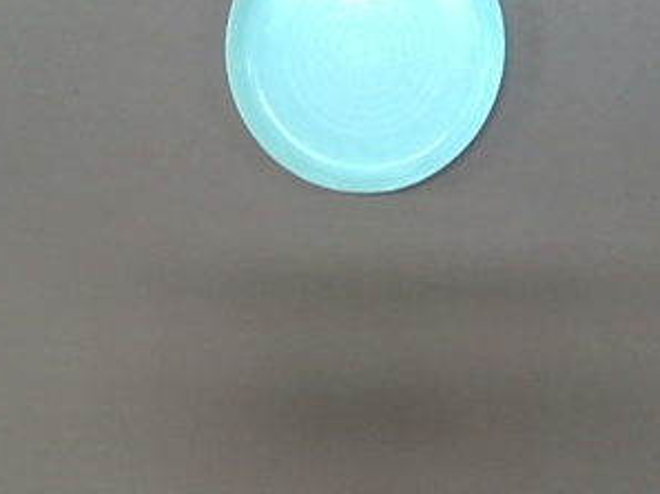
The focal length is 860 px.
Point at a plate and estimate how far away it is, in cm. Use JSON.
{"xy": [364, 38], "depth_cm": 57.6}
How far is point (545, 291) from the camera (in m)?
0.607
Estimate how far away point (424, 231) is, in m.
0.608
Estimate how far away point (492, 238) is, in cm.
60.2
